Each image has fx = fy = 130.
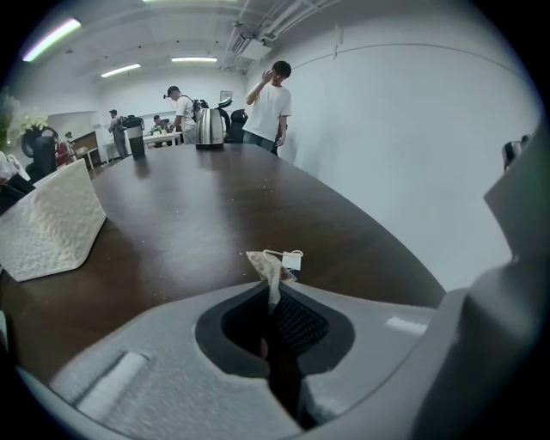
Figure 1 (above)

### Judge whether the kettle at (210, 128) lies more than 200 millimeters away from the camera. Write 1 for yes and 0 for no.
1

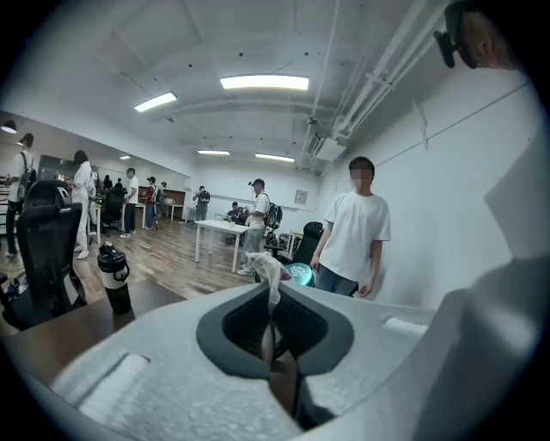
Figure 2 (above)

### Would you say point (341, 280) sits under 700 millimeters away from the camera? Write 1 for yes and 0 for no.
0

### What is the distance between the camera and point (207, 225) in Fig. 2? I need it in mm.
Looks like 2103 millimeters.

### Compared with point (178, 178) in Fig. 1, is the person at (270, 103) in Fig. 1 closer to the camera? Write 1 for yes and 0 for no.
0

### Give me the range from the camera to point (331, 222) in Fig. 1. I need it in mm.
About 218 millimeters from the camera.

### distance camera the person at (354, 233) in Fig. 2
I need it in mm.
Looks like 809 millimeters.

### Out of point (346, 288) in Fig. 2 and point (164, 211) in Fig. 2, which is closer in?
I'd say point (346, 288) in Fig. 2.

